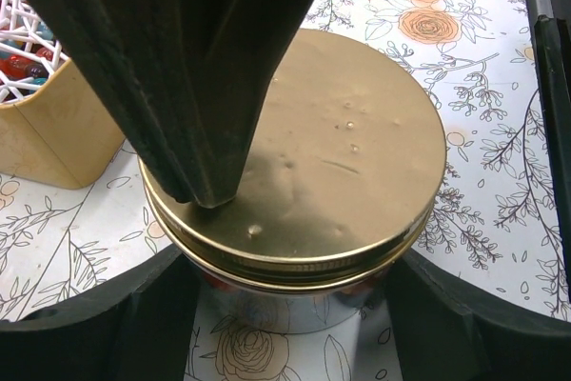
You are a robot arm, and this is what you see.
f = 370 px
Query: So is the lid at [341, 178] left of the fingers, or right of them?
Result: right
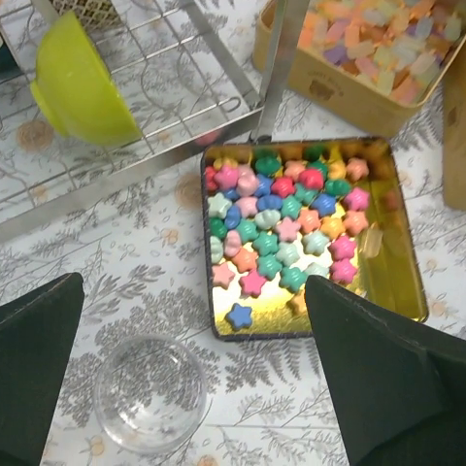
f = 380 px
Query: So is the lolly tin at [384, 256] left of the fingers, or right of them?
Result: right
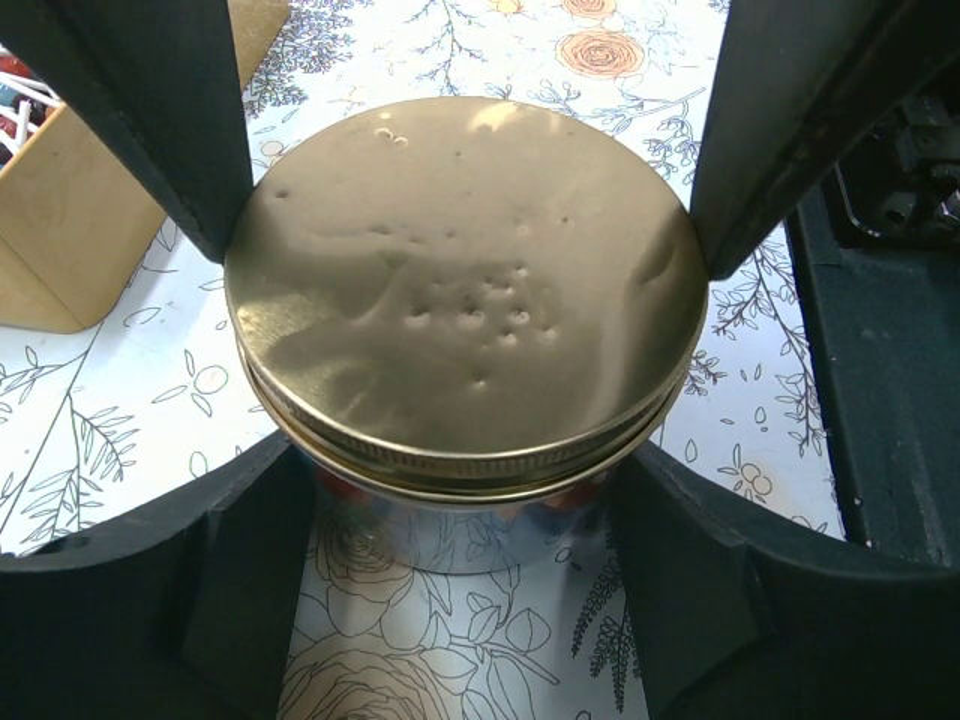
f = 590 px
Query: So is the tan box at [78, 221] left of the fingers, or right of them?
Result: left
